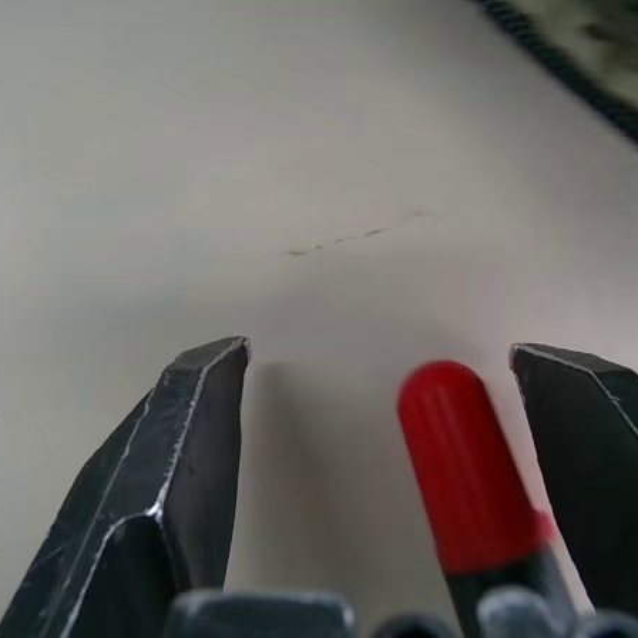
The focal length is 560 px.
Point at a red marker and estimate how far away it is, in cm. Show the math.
Location: (462, 469)
Opposite edges: (425, 509), (519, 477)
Span in the image = sqrt((519 - 425)**2 + (509 - 477)**2) = 99 px
Physical span ~ 1.7 cm
Depth = focal length * physical span / span in the image = 560 * 1.7 / 99 = 9.6 cm
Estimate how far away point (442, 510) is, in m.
0.093
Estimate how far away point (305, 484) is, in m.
0.105
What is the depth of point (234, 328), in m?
0.121
